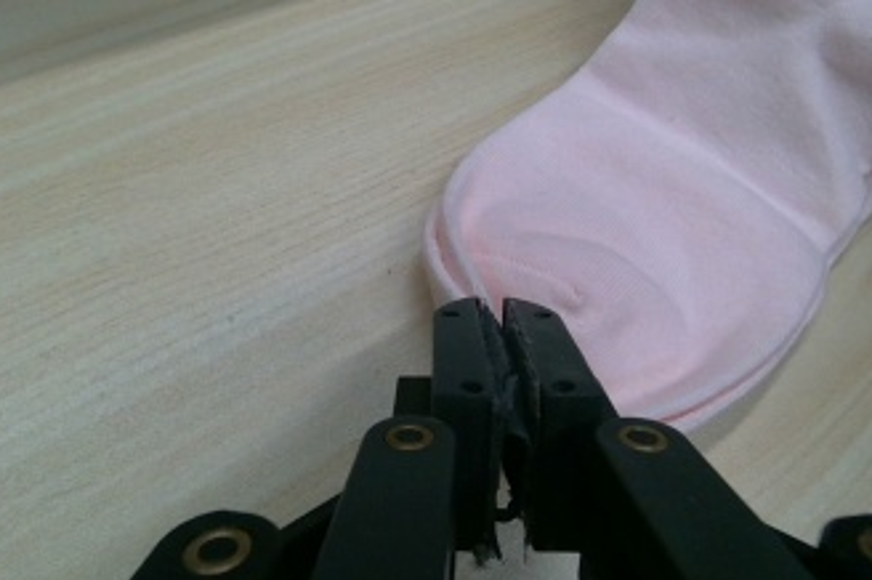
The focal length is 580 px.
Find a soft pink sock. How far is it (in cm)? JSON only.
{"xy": [663, 203], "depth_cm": 13.6}
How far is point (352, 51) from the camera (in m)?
0.151
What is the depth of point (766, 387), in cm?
12.3
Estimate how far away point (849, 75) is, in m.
0.163
